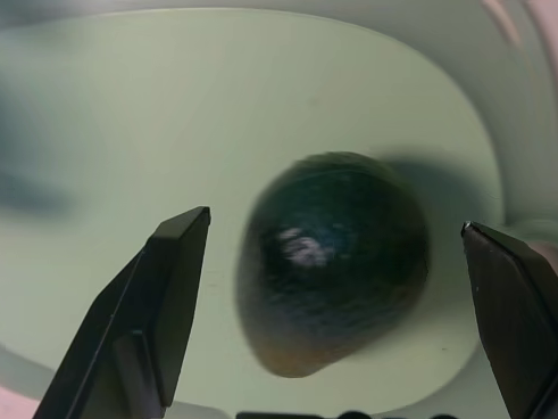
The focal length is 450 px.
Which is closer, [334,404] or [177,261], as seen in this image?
[177,261]

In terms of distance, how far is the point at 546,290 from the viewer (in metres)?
0.085

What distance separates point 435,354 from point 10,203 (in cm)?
21.2

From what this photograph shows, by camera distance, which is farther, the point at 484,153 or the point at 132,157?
the point at 132,157

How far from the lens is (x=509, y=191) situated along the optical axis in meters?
0.135

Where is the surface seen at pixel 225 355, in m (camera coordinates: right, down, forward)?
(-0.024, 0.065, 0.200)

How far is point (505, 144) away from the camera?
131mm

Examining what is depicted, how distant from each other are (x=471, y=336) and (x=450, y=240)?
0.118 ft

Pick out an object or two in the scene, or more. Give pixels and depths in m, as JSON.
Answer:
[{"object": "avocado", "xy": [333, 255], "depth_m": 0.089}]

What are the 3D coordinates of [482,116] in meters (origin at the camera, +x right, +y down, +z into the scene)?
(0.061, -0.028, 0.131)

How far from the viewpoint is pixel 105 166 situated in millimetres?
196

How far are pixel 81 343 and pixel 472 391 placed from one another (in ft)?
0.456

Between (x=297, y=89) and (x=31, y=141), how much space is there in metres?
0.135

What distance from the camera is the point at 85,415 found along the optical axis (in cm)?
6.7

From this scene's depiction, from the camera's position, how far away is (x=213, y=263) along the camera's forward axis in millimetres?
188

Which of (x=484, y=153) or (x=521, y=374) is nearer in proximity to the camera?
(x=521, y=374)

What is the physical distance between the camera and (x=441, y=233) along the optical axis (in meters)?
0.146

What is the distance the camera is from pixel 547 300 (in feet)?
0.272
